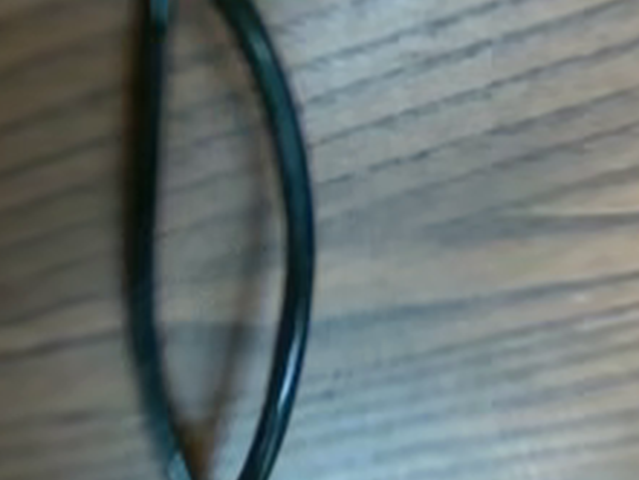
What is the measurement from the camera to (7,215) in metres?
0.155

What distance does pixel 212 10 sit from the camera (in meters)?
0.150

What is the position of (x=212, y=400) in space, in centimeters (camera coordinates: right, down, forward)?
(-2.0, 2.9, 17.1)

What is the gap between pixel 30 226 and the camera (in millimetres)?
156

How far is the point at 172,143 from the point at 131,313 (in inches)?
1.22

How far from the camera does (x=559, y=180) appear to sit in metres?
0.167

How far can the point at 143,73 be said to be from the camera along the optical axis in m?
0.151

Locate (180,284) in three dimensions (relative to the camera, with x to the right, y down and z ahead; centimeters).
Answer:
(-2.4, 0.8, 16.3)

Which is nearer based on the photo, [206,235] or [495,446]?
[206,235]

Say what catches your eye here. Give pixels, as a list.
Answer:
- cable (305, 261)

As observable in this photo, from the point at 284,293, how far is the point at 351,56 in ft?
0.139

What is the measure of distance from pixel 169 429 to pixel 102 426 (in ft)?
0.040

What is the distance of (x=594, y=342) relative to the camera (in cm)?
17.8

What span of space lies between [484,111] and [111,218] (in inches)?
2.58

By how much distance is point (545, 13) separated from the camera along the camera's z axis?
15.7cm

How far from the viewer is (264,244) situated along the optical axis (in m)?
0.163

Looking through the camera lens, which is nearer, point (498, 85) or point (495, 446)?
point (498, 85)
